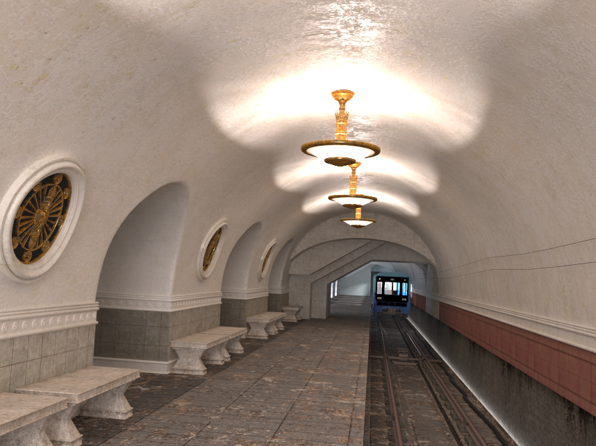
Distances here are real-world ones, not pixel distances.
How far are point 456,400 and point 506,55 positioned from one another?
9400 millimetres

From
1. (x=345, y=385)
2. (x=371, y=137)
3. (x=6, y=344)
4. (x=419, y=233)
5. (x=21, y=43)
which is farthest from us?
(x=419, y=233)

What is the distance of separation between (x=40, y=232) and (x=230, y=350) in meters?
7.50

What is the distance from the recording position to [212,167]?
9.03 meters

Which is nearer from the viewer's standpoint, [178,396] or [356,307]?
[178,396]

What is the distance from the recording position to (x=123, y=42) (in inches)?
194

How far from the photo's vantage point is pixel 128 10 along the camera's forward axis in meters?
4.60

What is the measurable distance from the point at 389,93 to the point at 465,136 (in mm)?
1238

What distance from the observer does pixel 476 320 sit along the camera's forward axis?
47.1 feet

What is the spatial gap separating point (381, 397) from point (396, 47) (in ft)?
32.2

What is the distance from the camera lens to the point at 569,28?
430cm

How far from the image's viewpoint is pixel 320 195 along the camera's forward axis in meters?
16.5

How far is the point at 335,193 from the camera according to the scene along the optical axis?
16.9 m

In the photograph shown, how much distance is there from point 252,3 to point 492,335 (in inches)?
368

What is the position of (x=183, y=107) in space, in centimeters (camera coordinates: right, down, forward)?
(-125, -126, 668)

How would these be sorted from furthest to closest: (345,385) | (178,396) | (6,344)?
(345,385) > (178,396) > (6,344)

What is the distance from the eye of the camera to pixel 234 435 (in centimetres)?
624

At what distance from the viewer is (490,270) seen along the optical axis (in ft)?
40.3

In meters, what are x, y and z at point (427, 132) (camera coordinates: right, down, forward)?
(1.86, -1.31, 8.87)

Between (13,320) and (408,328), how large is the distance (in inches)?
1225

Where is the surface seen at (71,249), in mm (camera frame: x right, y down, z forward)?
(-2354, 275, 6362)

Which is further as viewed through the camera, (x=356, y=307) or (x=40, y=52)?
(x=356, y=307)

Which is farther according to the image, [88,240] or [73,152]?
[88,240]
